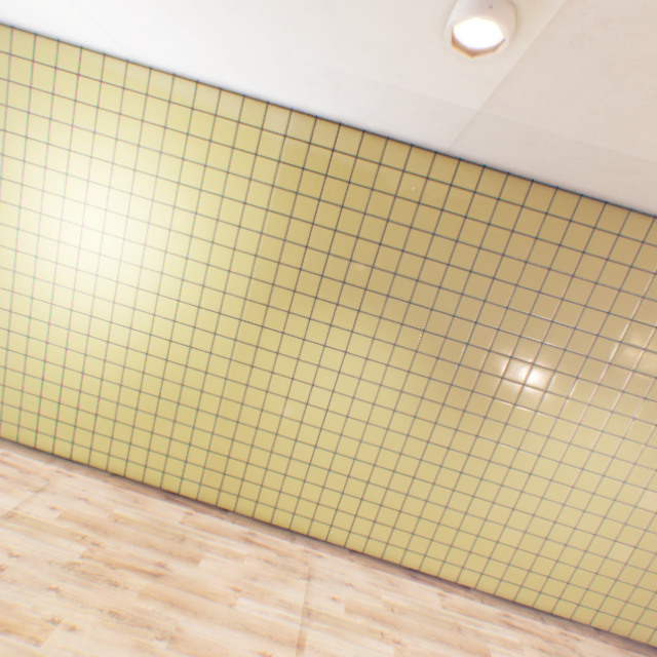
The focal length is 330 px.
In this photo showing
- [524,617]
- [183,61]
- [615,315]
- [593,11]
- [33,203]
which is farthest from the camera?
[524,617]

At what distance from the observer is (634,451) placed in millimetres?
3441

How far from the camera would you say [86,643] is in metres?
2.45

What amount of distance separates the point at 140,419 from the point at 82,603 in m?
1.66

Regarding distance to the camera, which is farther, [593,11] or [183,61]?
[183,61]

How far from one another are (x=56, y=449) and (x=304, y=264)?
149 inches

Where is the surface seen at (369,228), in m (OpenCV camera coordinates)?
(0.40, -0.98, 3.22)

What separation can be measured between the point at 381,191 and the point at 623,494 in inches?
162

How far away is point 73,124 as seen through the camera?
10.7 ft

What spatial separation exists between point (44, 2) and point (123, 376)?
3.27 metres

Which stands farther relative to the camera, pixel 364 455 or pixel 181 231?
pixel 364 455

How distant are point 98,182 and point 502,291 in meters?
4.21

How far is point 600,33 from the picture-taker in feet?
4.49

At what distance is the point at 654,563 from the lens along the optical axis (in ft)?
12.0

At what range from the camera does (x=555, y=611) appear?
389 cm

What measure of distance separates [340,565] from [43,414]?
3898 mm

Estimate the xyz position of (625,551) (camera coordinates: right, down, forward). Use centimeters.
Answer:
(332, 249, 367)

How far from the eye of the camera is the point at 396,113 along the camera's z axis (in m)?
2.55

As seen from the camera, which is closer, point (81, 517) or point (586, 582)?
point (81, 517)

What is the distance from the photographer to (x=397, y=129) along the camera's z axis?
2.84m

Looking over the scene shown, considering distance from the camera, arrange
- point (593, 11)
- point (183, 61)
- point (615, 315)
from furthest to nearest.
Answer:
point (615, 315), point (183, 61), point (593, 11)

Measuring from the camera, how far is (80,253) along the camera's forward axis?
3.50m

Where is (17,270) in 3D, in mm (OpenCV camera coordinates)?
(-3397, -635, 3594)
